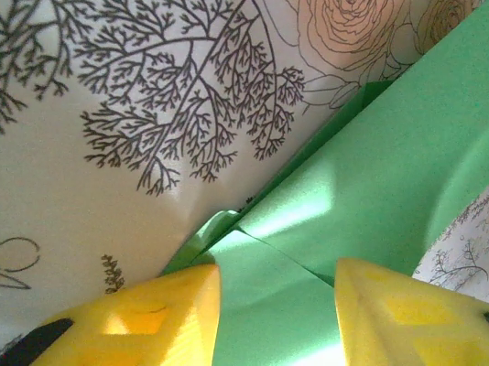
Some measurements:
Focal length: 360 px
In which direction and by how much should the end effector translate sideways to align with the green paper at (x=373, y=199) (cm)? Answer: right: 2.8 cm
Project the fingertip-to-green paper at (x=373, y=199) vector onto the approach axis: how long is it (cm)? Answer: 1.5 cm
